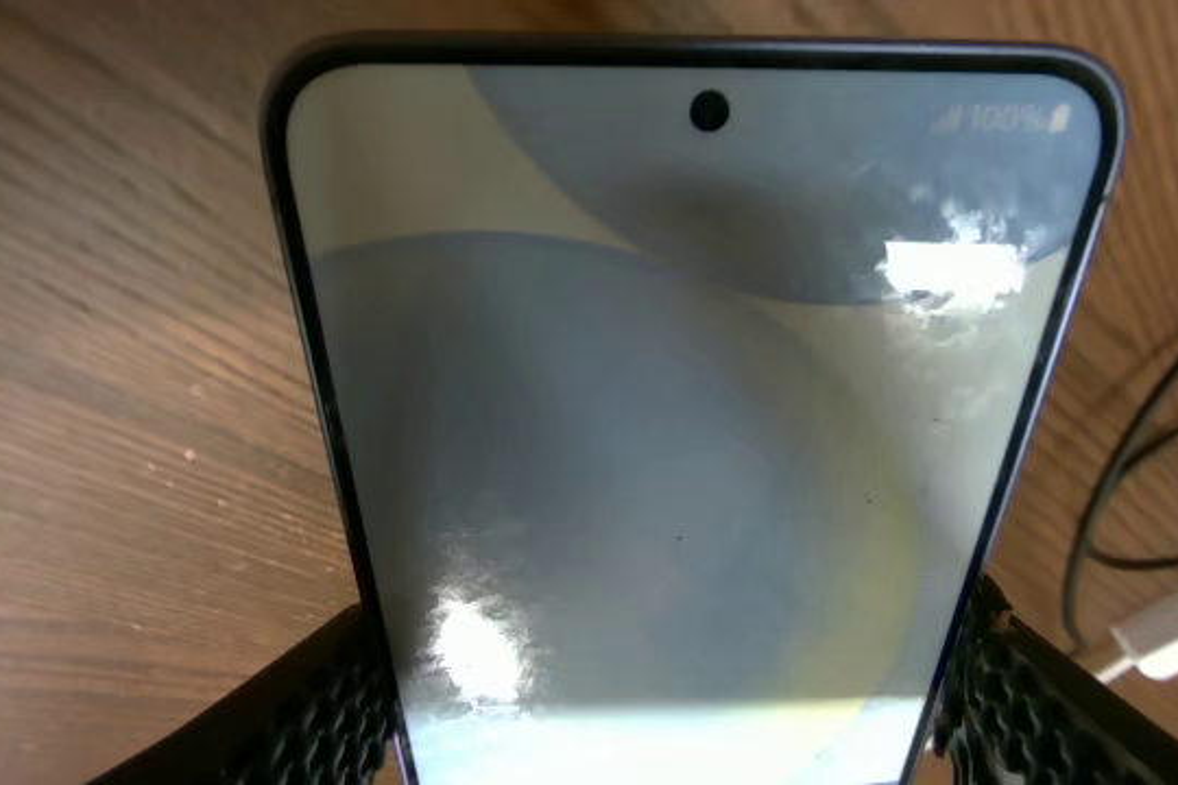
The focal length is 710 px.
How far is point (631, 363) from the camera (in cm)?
7.0
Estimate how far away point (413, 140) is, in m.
0.061
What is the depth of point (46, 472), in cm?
17.3
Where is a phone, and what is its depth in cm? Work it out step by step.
Position in the image: (681, 393)
Edges: (319, 408), (1039, 408)
Apparent size = 1039 - 319 = 720 px
Actual size ≈ 7.4 cm
Distance = focal length · actual size / apparent size = 710 · 7.4 / 720 = 7.3 cm
